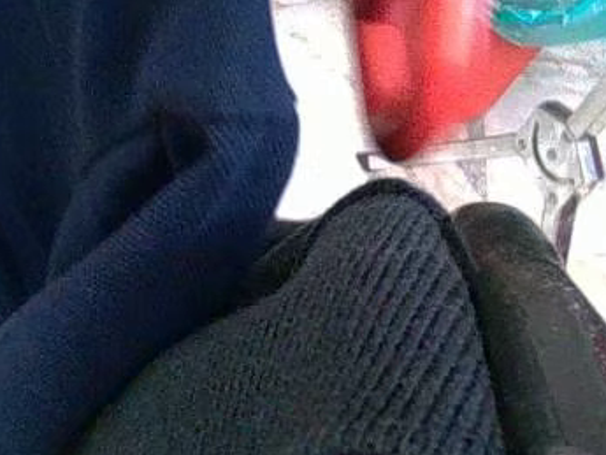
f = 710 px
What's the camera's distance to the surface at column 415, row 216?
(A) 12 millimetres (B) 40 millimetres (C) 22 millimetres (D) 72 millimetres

(D) 72 millimetres

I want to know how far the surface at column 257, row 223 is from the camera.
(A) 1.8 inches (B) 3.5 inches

(B) 3.5 inches

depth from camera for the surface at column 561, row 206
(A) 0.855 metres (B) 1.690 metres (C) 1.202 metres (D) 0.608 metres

(D) 0.608 metres

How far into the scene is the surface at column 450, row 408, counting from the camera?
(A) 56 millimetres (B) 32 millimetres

(A) 56 millimetres

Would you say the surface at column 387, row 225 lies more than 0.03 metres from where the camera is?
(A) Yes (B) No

(A) Yes

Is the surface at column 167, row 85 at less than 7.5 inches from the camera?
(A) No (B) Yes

(B) Yes

